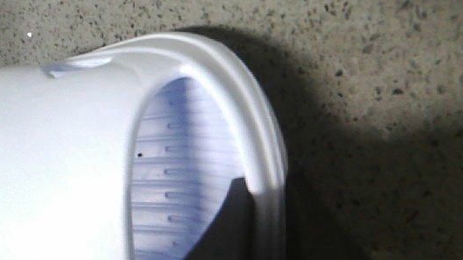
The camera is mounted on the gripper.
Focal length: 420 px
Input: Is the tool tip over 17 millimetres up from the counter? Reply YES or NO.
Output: YES
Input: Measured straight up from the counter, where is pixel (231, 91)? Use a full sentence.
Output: Measured up from the counter, pixel (231, 91) is at 34 millimetres.
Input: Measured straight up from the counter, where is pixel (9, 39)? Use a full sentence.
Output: Measured up from the counter, pixel (9, 39) is at 0 millimetres.
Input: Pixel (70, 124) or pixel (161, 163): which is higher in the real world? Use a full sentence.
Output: The one that's higher is pixel (70, 124).
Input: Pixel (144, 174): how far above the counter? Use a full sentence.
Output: Measured up from the counter, pixel (144, 174) is at 18 millimetres.
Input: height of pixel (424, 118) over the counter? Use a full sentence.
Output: Relative to the counter, the height of pixel (424, 118) is 0 millimetres.
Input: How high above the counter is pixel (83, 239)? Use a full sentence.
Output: Measured up from the counter, pixel (83, 239) is at 52 millimetres.
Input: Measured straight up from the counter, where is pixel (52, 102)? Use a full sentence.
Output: Measured up from the counter, pixel (52, 102) is at 47 millimetres.
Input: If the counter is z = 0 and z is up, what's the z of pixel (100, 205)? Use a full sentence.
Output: Measured up from the counter, pixel (100, 205) is at 50 millimetres.
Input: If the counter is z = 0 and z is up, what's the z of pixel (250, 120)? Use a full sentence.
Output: Relative to the counter, the height of pixel (250, 120) is 35 millimetres.
